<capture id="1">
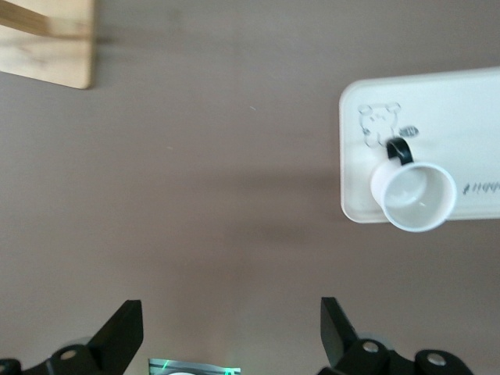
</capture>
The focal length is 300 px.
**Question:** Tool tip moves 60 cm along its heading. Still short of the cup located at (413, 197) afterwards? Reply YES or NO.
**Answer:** NO

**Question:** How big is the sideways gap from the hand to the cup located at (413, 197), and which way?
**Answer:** right 26.8 cm

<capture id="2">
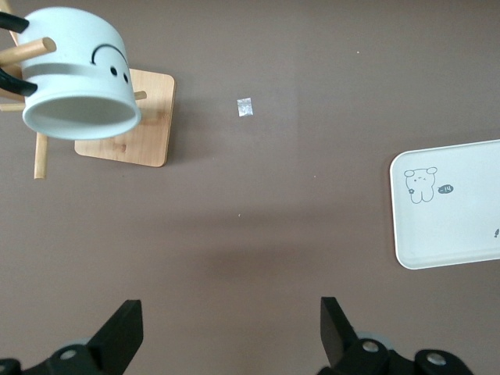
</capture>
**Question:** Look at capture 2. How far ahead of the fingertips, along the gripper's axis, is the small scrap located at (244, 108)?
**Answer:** about 38.5 cm

